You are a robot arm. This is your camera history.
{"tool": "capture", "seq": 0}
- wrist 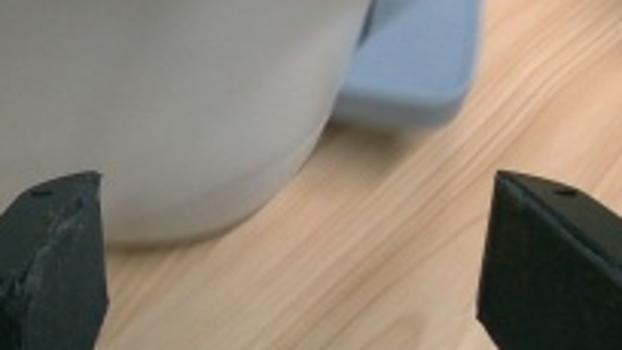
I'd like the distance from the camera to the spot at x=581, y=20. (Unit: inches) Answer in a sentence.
It's about 10 inches away.

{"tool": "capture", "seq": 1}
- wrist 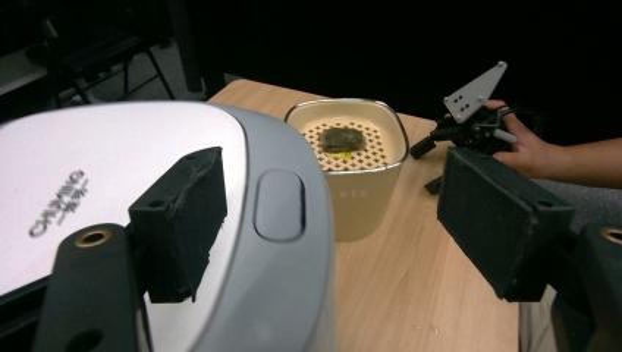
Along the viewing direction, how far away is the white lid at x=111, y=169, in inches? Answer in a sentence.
It's 6 inches away.

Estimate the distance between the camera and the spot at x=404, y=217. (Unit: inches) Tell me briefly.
17 inches, roughly.

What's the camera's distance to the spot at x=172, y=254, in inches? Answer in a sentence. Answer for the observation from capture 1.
It's 3 inches away.

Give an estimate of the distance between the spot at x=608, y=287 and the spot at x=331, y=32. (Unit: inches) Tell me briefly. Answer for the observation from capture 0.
roughly 3 inches

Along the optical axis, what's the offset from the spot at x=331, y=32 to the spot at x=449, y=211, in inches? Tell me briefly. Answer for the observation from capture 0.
2 inches, approximately.

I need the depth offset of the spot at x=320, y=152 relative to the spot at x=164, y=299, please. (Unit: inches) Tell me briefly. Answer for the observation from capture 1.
12 inches more distance.

